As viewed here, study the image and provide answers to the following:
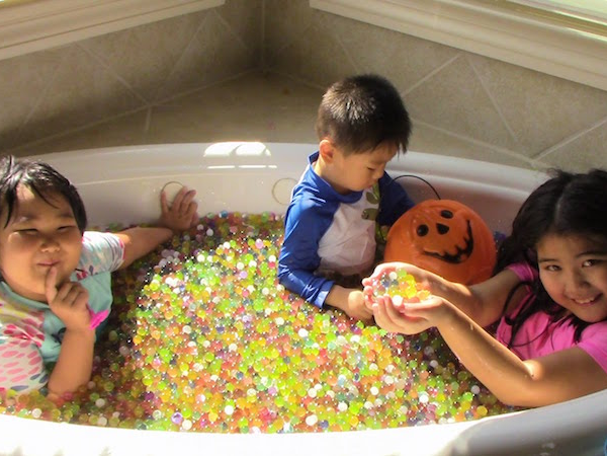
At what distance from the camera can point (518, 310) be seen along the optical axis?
4.22 feet

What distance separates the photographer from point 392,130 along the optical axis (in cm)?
130

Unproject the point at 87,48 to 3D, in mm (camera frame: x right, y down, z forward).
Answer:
(-536, -446, 1774)

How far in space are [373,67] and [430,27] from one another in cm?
23

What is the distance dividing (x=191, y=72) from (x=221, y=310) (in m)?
0.93

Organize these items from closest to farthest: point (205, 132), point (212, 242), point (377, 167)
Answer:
point (377, 167), point (212, 242), point (205, 132)

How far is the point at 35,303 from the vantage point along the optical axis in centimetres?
117

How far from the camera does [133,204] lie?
158cm

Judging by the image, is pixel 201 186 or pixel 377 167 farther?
pixel 201 186

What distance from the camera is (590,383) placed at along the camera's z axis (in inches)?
41.4

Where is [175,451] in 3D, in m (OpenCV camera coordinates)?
(-0.16, 0.28, 0.91)

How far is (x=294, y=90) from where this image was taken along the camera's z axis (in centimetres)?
215

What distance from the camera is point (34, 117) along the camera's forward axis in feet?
5.72

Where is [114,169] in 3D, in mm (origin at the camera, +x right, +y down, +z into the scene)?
(-406, -125, 1540)

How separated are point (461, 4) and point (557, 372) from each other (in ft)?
3.30

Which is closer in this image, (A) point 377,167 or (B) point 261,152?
(A) point 377,167

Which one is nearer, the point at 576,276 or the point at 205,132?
the point at 576,276

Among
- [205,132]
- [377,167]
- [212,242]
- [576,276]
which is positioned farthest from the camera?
[205,132]

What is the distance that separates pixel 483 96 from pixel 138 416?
3.82 feet

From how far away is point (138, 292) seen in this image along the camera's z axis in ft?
4.74

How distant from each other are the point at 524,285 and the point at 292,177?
550mm

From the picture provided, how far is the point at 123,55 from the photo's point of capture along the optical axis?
1871 millimetres

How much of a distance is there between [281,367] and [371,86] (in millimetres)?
537
